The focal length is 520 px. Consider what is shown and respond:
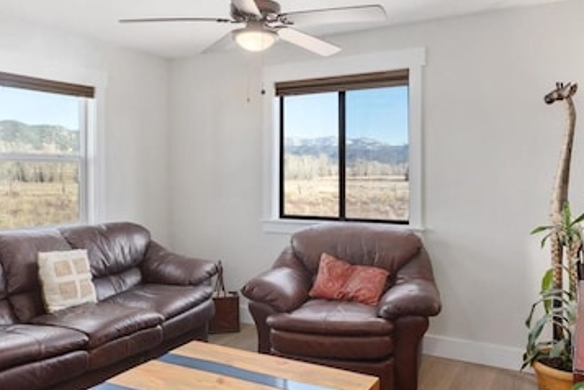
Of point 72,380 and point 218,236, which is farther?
point 218,236

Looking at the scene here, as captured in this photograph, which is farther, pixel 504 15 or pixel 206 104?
pixel 206 104

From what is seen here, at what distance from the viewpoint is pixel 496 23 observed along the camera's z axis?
145 inches

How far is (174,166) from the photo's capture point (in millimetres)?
5099

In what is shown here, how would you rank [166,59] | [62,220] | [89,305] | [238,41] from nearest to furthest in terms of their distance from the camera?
[238,41]
[89,305]
[62,220]
[166,59]

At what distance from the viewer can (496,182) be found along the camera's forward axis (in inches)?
145

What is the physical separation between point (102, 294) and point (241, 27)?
6.92 ft

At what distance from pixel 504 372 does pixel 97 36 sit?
3.97 meters

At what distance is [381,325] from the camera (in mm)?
3020

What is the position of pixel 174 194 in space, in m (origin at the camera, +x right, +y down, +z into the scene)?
(-1.16, 0.00, 5.11)

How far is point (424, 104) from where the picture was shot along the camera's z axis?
393 cm

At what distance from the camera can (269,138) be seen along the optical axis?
4601mm

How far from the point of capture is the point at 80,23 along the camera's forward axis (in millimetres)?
3897

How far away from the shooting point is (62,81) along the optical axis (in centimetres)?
406

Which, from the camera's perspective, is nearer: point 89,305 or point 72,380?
point 72,380

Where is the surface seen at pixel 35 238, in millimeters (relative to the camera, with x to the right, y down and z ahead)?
(-1740, 297, 3491)

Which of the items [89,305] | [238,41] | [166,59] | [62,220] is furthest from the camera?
[166,59]

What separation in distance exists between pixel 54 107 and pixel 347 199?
97.2 inches

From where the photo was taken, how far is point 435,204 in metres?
3.90

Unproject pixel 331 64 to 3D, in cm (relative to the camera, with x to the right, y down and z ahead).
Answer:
(31, -104, 427)

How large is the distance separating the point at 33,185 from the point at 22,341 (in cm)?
174

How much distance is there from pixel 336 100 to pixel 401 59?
2.15 ft

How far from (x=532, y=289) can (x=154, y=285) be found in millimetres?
2744
